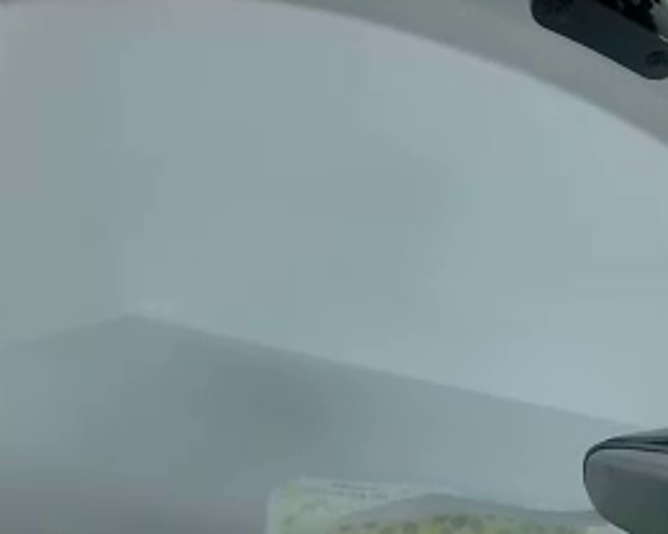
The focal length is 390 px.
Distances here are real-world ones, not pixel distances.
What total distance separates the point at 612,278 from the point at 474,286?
28.2cm

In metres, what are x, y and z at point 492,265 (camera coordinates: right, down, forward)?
(0.270, -0.011, 0.654)

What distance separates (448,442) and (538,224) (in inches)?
16.57

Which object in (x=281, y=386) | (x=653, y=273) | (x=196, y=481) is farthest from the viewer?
(x=653, y=273)

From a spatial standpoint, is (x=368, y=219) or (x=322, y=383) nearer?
(x=322, y=383)

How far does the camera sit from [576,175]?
63.7 centimetres

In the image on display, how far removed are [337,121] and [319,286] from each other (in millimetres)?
279

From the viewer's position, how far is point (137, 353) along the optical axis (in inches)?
21.33

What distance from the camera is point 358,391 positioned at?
550 mm

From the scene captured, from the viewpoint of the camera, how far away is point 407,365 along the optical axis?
67.0cm

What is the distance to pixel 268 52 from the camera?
2.363 feet

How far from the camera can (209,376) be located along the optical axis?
52.5 centimetres

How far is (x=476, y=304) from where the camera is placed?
656mm

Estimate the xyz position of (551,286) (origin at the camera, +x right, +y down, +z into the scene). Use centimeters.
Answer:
(38.5, 2.0, 63.7)

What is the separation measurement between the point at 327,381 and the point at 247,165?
39.2 centimetres

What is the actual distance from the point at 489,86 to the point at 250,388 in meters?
0.629

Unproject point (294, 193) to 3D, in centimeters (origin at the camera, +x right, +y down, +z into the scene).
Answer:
(-6.8, -12.2, 70.4)

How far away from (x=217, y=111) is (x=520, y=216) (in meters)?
0.558

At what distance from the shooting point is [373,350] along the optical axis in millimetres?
680

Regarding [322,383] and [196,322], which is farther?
[196,322]

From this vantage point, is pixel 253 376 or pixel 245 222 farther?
pixel 245 222

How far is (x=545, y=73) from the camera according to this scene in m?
0.653

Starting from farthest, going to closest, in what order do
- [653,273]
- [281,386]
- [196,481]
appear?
1. [653,273]
2. [281,386]
3. [196,481]
